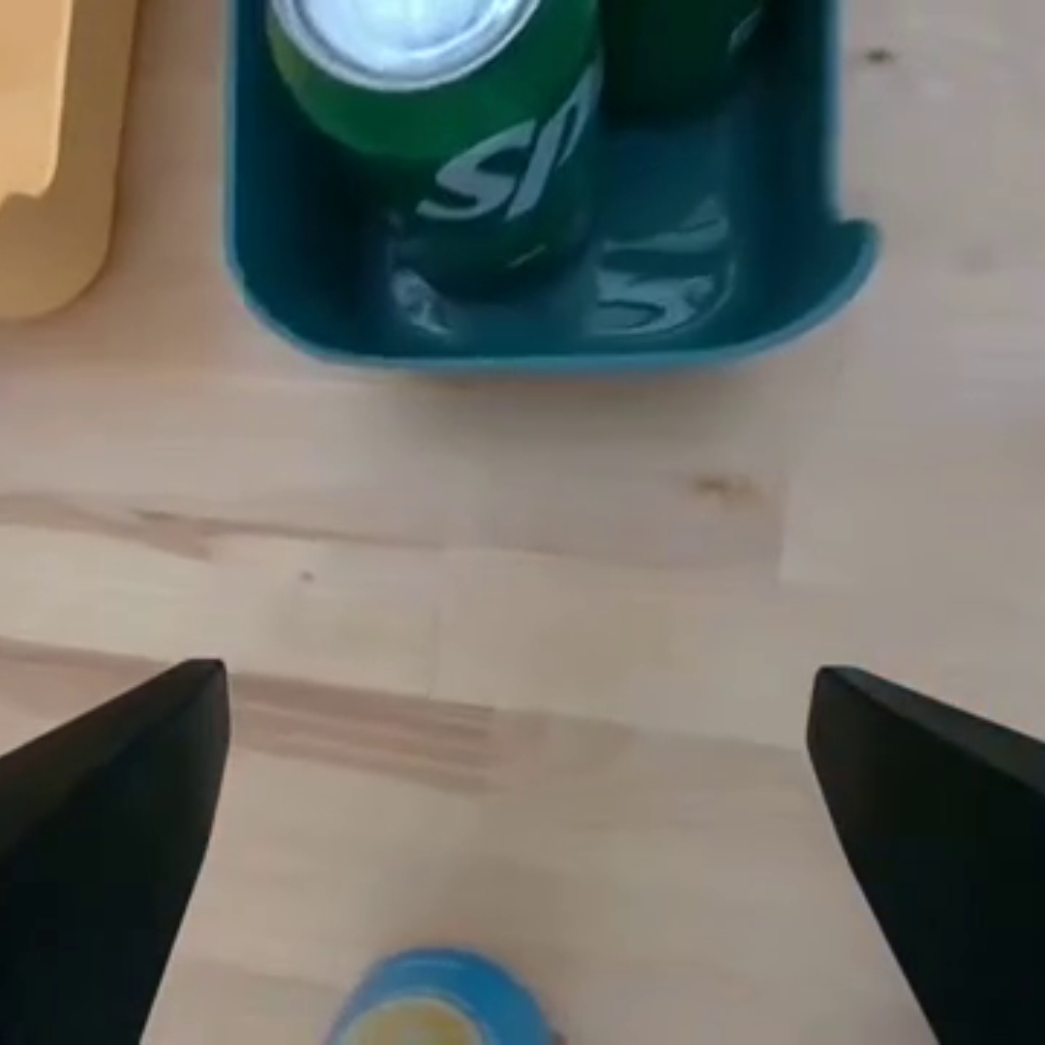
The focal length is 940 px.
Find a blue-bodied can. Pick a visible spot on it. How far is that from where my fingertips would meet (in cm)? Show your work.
Where the fingertips would meet: pixel (525, 686), depth ≈ 10.9 cm
Blue-bodied can: pixel (439, 997), depth ≈ 24.5 cm
Forward = object depth − fingertip depth = 24.5 − 10.9 = 13.6 cm
Right of the fingertips ≈ -0.9 cm
Down from the fingertips ≈ 10.5 cm
Straight-line distance = √(forward² + right² + down²) = √(13.6² + (-0.9)² + 10.5²) = 17.2 cm
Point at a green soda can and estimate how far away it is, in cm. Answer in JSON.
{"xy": [451, 85], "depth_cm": 16.4}
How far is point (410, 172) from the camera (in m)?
0.185
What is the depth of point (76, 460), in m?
0.306
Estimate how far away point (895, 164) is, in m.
0.266
